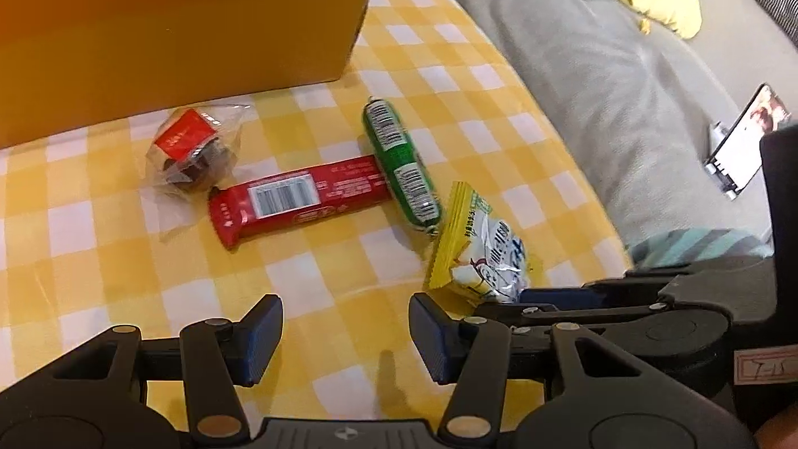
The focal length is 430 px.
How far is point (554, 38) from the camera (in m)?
0.509
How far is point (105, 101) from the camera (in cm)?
22.0
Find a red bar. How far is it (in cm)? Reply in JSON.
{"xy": [295, 200], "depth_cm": 22.1}
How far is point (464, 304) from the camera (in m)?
0.218
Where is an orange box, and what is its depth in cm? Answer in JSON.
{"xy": [127, 33], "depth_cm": 19.0}
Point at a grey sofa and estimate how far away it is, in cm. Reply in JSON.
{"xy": [571, 50], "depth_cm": 49.5}
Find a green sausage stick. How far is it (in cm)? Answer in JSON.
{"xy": [400, 163], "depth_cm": 22.8}
